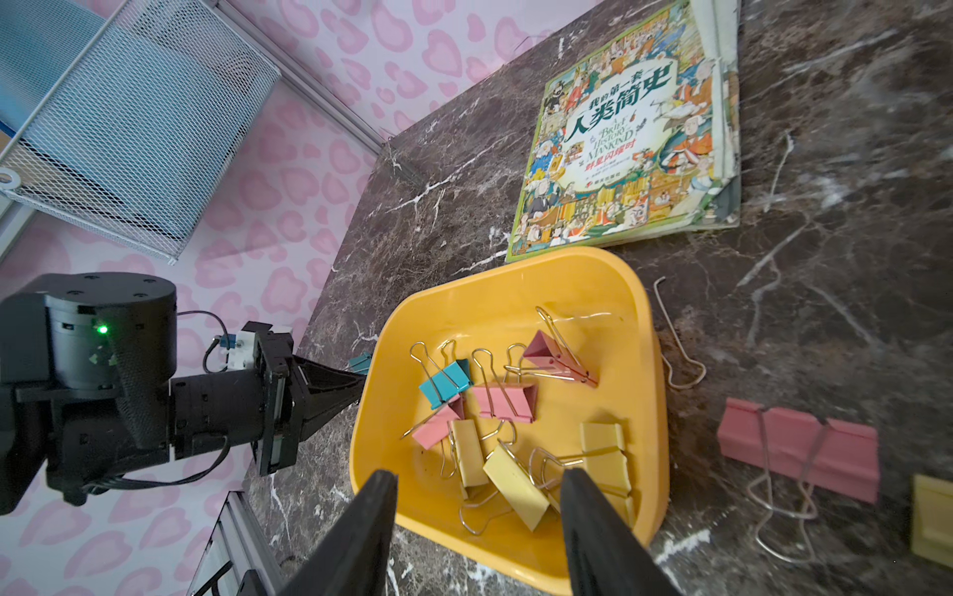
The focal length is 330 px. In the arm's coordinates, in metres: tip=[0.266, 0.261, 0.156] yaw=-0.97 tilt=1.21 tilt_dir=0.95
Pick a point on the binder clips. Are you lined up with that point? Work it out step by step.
Binder clips: at (502, 403)
Going straight down, the gripper lands at: (651, 519)
Gap right in the image ≈ -0.084 m
Gap up in the image ≈ 0.074 m
Image right, in the arm's axes = (cos(yaw), sin(yaw)) = (cos(-0.97), sin(-0.97)) = (0.565, -0.825)
Image up, in the arm's axes = (-sin(yaw), cos(yaw)) = (0.825, 0.565)
Move = gap right · image right + gap up · image up = -0.084 · (0.565, -0.825) + 0.074 · (0.825, 0.565) = (0.014, 0.111) m
Target = tip + move = (0.266, 0.261) + (0.014, 0.111) = (0.280, 0.372) m
Length of the move = √(0.014² + 0.111²) = 0.112 m
Lined up (within 0.02 m)? 0.112 ≥ 0.02, so no
